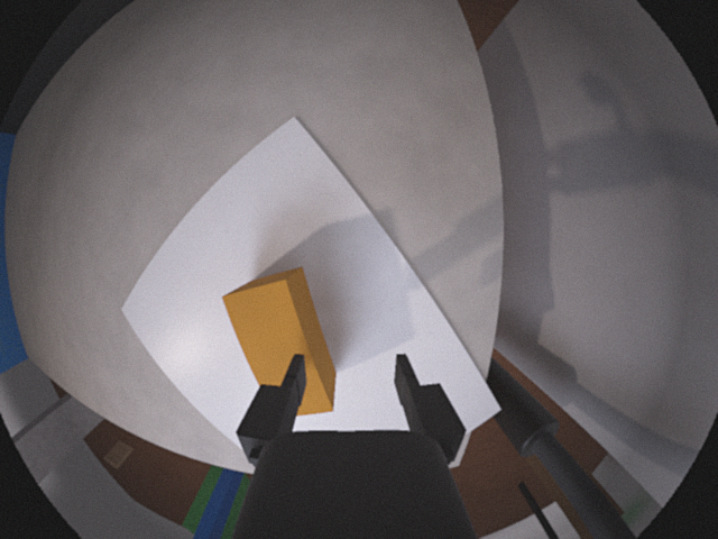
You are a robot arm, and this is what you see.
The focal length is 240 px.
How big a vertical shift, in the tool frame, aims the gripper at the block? The block is 0.023 meters up.
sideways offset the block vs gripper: Roughly 0.048 meters to the left for the block.
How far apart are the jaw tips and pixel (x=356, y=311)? Something like 0.071 meters.
